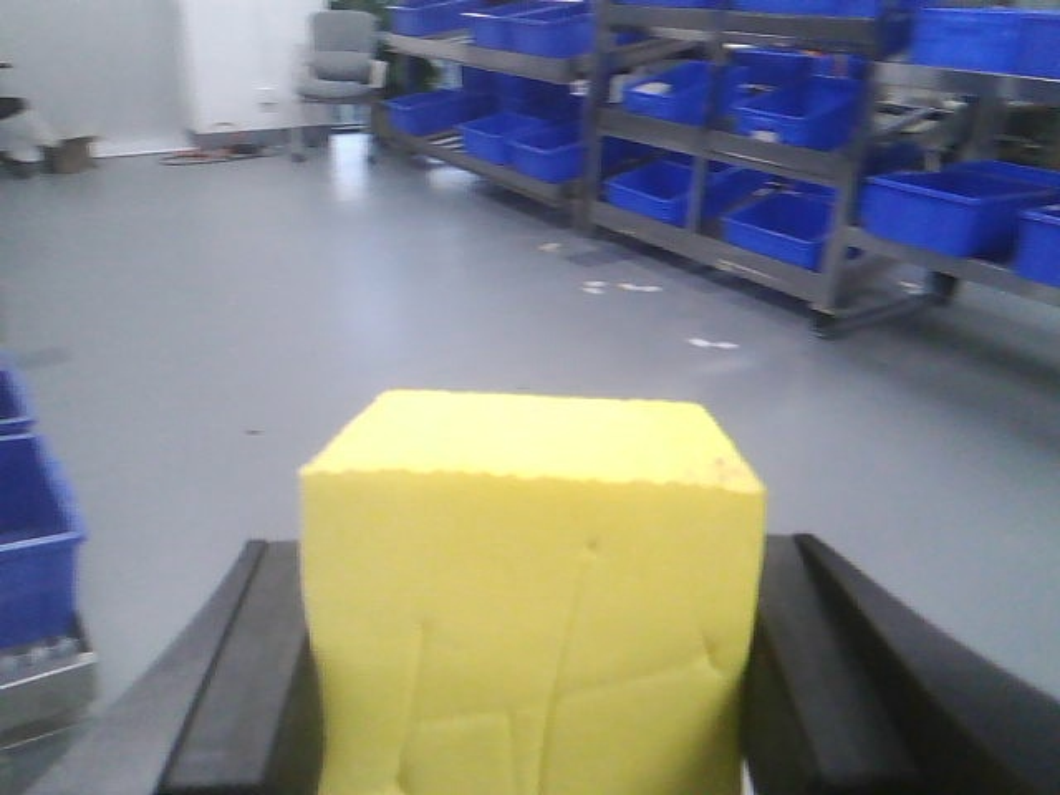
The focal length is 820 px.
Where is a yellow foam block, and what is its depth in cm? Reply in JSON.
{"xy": [532, 567], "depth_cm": 8.9}
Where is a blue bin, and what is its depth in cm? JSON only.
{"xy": [958, 214], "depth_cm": 209.4}
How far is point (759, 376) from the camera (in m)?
2.477
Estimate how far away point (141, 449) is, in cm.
209.6
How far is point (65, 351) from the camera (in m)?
2.614
